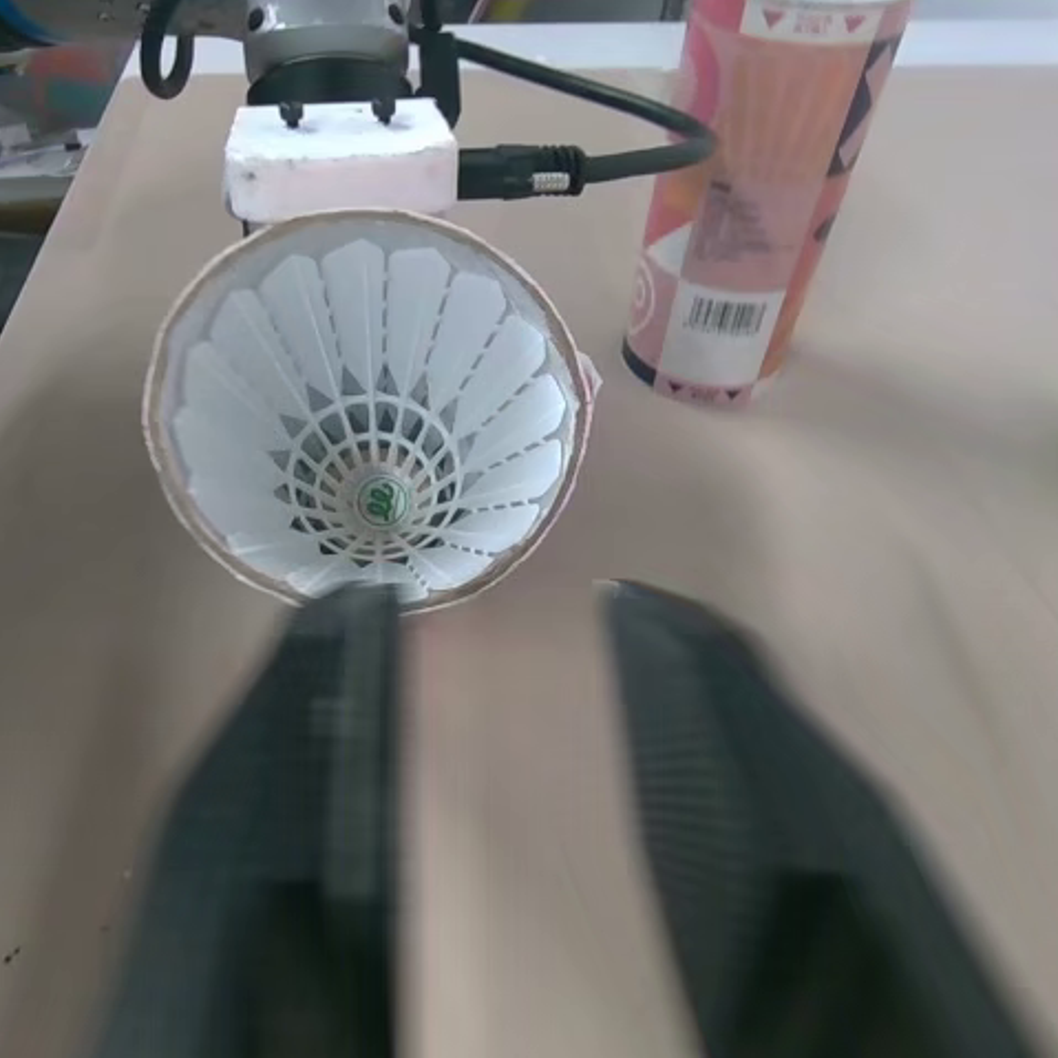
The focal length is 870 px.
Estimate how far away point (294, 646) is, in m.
0.077
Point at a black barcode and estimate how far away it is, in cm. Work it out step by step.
Pixel: (712, 316)
Opposite edges: (689, 313), (763, 321)
Size in the image = √((763 − 689)² + (321 − 313)²) = 74 px
Actual size ≈ 2.7 cm
Distance from the camera = focal length × actual size ÷ size in the image = 870 × 2.7 ÷ 74 = 31.7 cm
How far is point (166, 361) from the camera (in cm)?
15.7
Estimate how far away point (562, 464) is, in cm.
16.9
